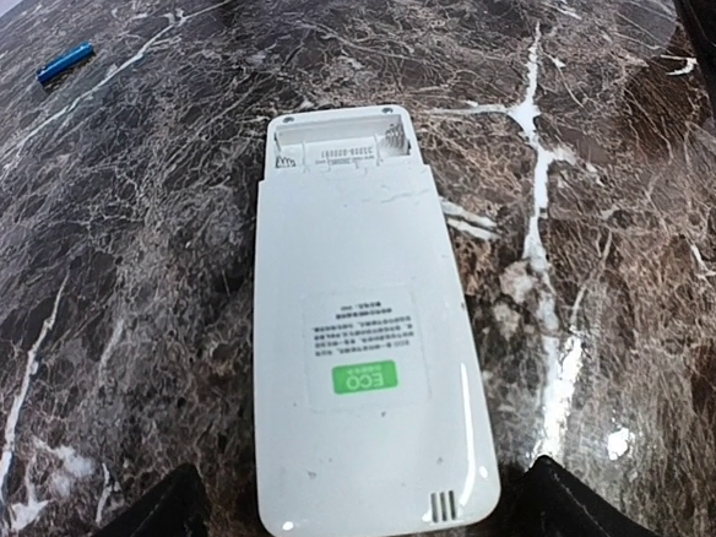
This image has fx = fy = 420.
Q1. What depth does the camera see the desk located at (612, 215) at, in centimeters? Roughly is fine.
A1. 14 centimeters.

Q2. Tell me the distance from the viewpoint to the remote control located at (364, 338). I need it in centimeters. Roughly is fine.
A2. Roughly 10 centimeters.

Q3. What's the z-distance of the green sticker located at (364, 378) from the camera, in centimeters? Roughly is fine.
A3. The camera is 9 centimeters from the green sticker located at (364, 378).

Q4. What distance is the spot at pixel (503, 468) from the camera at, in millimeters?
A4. 98 millimeters, roughly.

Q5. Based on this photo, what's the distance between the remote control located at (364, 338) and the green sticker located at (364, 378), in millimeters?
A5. About 10 millimeters.

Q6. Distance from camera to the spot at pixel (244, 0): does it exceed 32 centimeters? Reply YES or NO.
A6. NO.

